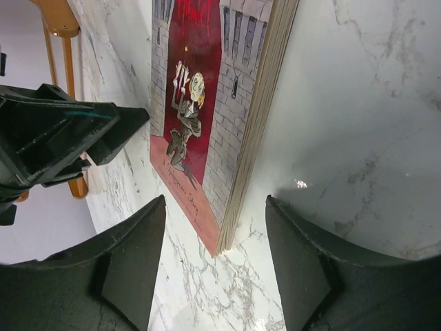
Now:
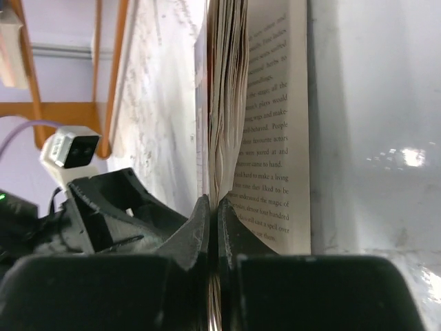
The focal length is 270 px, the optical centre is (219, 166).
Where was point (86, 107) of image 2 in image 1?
hidden
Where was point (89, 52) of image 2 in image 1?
hidden
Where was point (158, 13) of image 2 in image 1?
[97, 55]
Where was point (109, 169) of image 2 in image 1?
[89, 207]
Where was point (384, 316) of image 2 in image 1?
on the gripper
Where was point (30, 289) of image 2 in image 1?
on the gripper
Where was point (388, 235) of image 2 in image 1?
hidden
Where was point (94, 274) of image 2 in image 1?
on the gripper
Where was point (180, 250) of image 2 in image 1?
on the gripper
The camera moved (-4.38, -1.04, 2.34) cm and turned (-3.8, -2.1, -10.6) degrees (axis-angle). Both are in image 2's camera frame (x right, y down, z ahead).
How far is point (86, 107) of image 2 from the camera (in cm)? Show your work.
Match in image 1: hidden, so can't triangulate
Estimated depth ≈ 76.9 cm
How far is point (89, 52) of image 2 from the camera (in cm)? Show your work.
Match in image 1: hidden, so can't triangulate
Estimated depth ≈ 85.4 cm
